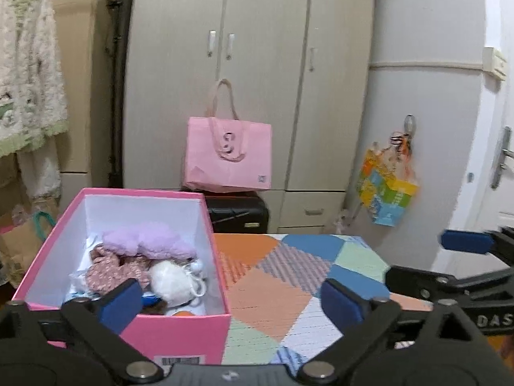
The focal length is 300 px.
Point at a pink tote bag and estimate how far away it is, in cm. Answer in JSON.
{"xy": [228, 156], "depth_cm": 108.3}
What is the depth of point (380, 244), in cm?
115.9
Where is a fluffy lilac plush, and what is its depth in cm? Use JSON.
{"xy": [154, 240], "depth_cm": 36.6}
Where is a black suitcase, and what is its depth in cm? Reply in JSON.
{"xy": [237, 212], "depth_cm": 106.9}
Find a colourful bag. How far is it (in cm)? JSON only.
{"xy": [387, 183], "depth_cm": 97.5}
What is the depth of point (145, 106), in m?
1.052
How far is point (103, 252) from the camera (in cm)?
35.8
